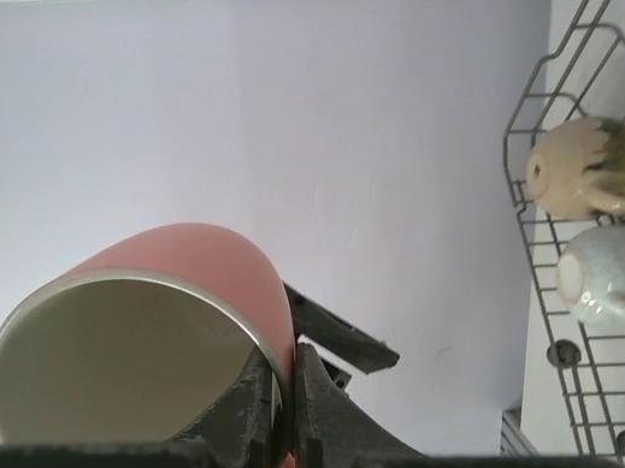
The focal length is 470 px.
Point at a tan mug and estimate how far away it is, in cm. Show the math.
Location: (591, 165)
Edge pixels: (588, 118), (593, 215)
Span in pixels = √((593 − 588)² + (215 − 118)²) = 97 px
Actual span ≈ 9.5 cm
Depth = focal length × actual span ÷ span in pixels = 470 × 9.5 ÷ 97 = 46.0 cm
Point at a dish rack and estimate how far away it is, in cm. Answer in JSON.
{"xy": [615, 379], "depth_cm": 52.8}
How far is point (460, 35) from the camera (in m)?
0.696
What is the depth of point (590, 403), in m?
0.580
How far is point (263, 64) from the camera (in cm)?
71.1
